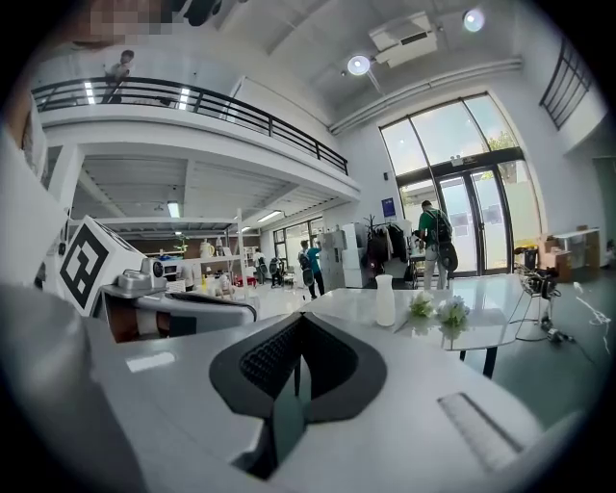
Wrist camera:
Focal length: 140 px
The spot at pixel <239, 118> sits 187.9 centimeters from the camera.
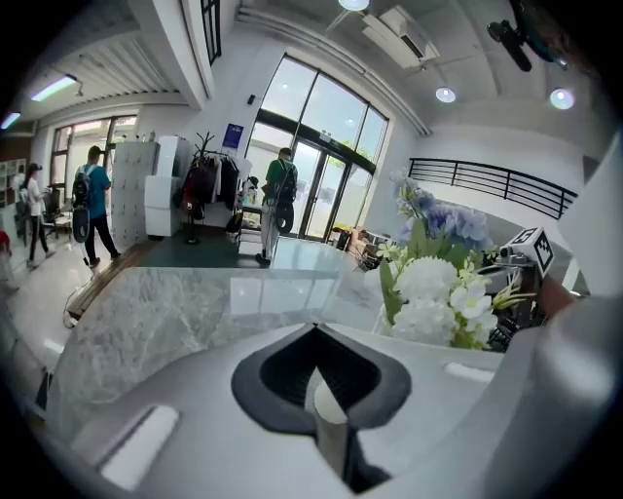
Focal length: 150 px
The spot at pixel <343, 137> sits 322.6 centimeters from the camera.
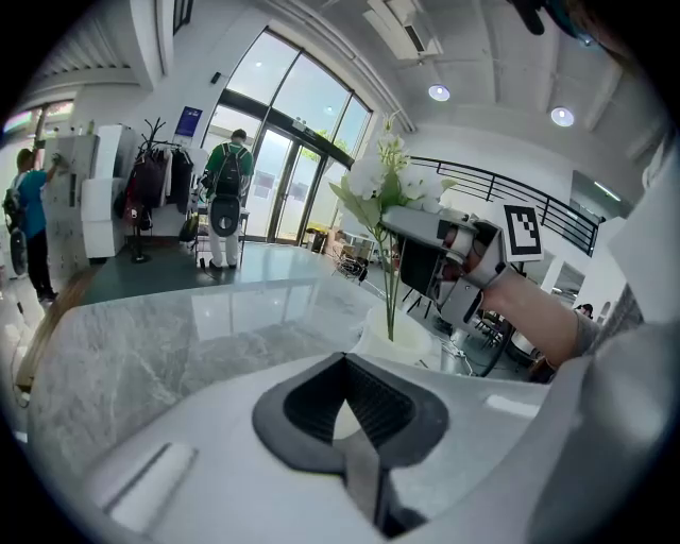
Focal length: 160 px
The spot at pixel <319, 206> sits 393.9 centimeters from the camera.
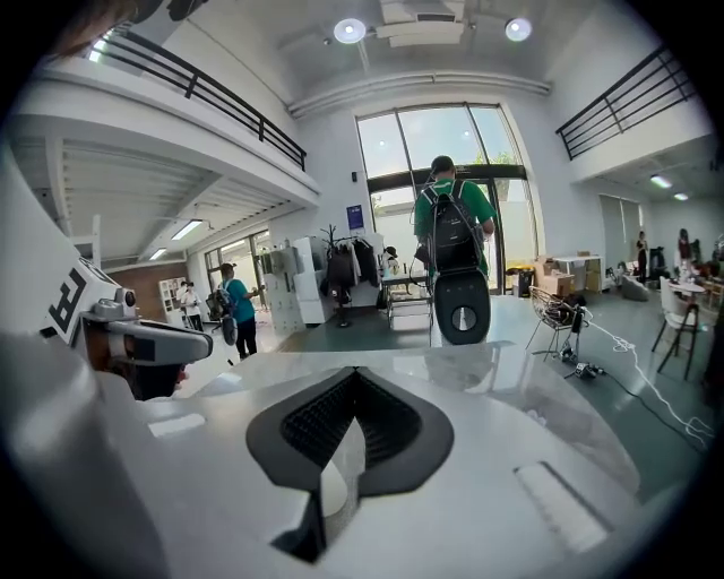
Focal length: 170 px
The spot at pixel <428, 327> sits 235.7 centimeters from the camera.
